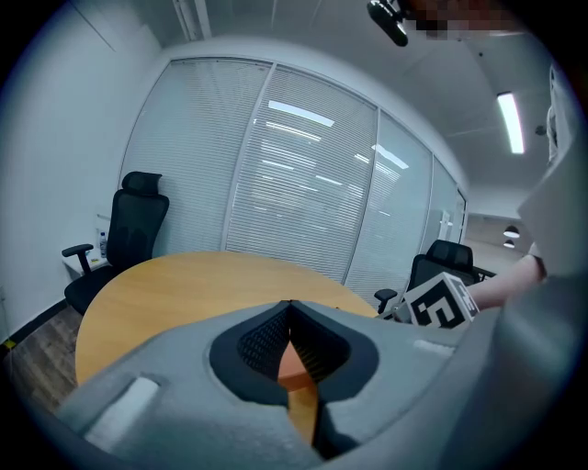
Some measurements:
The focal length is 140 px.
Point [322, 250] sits 1.162m from the camera.
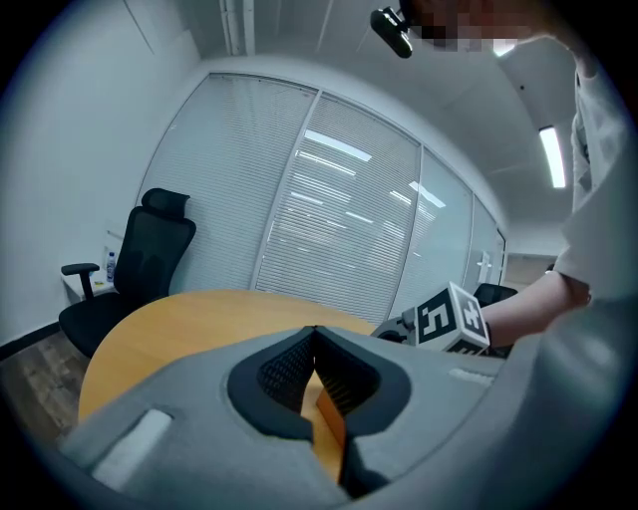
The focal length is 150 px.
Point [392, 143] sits 1.125m from the camera.
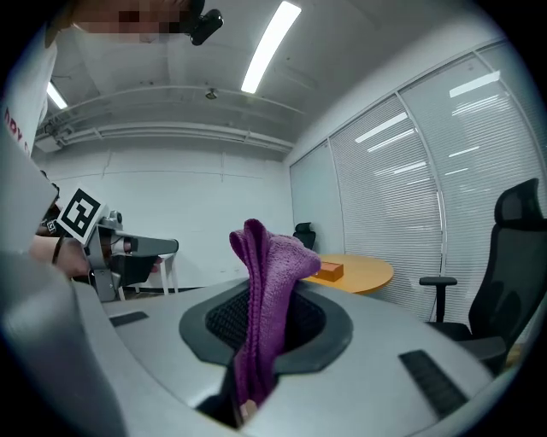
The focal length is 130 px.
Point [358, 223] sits 1.377m from the camera.
